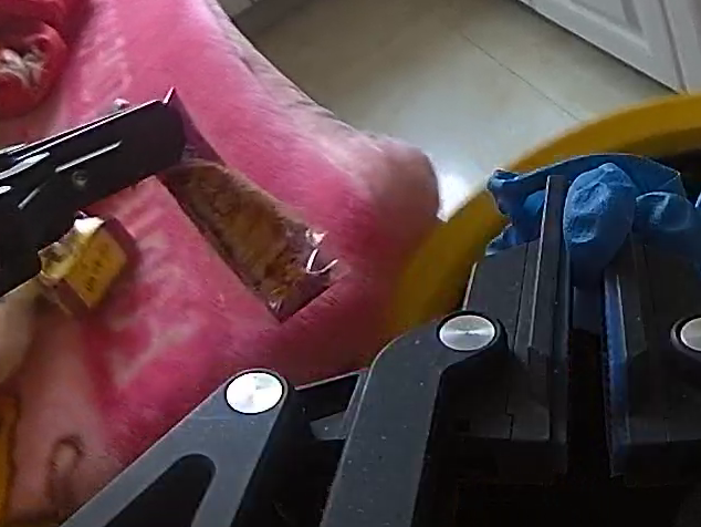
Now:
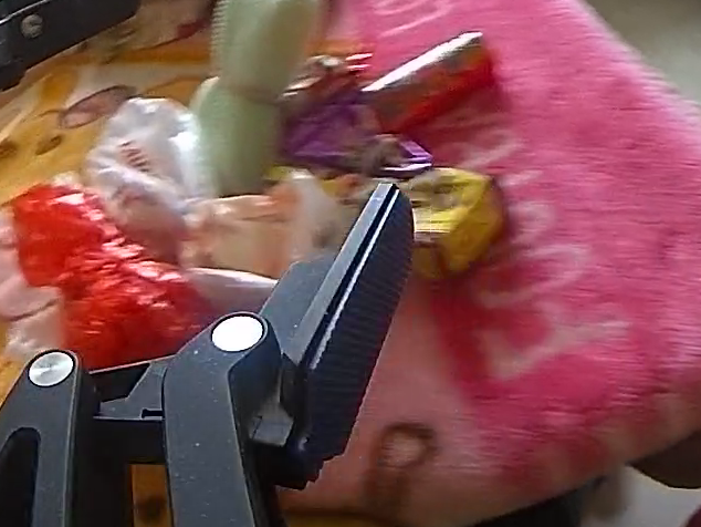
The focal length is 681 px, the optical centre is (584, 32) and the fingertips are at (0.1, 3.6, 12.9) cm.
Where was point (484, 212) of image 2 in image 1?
[105, 251]
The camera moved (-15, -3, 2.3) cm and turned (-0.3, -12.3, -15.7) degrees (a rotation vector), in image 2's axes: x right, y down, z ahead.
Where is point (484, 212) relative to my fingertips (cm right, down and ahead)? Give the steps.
In image 1: (105, 251)
Lens distortion: too large to triangulate
Depth by eye ≈ 27.7 cm
Right of the camera ≈ -4.2 cm
Down from the camera ≈ 7.6 cm
Offset = (right, down, depth) - fingertips = (-4.2, 7.6, 27.7) - (0.1, 3.6, 12.9) = (-4.3, 4.0, 14.8) cm
Between the fingers? no
